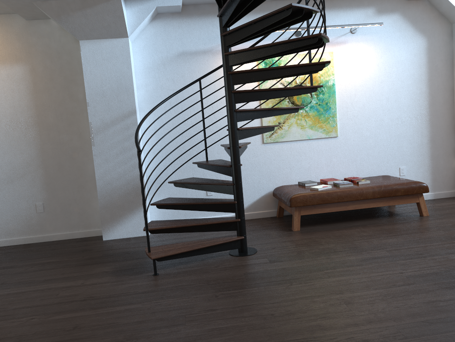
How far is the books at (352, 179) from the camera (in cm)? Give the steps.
Opposite edges: (343, 178), (362, 178)
Physical size ≈ 25.9 cm
Size in pixels = 362 - 343 = 19 px
Focal length ≈ 390 px
Distance from the camera = focal length * physical size / size in pixels = 390 * 25.9 / 19 = 531.6 cm
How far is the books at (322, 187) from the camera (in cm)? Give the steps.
Opposite edges: (310, 189), (331, 185)
Physical size ≈ 27.8 cm
Size in pixels = sqrt((331 - 310)^2 + (189 - 185)^2) = 21 px
Distance from the camera = focal length * physical size / size in pixels = 390 * 27.8 / 21 = 516.3 cm
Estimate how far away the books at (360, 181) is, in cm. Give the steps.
Opposite edges: (353, 182), (370, 180)
Physical size ≈ 22.6 cm
Size in pixels = sqrt((370 - 353)^2 + (182 - 180)^2) = 17 px
Distance from the camera = focal length * physical size / size in pixels = 390 * 22.6 / 17 = 518.5 cm
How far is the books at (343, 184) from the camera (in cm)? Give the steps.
Opposite edges: (333, 185), (352, 183)
Physical size ≈ 25.7 cm
Size in pixels = sqrt((352 - 333)^2 + (185 - 183)^2) = 19 px
Distance from the camera = focal length * physical size / size in pixels = 390 * 25.7 / 19 = 527.5 cm
